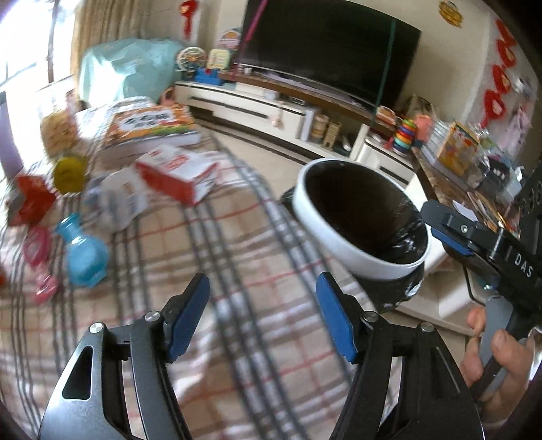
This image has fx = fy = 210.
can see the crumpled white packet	true
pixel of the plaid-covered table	(190, 243)
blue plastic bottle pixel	(83, 256)
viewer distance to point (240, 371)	4.7 inches
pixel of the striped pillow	no striped pillow in view
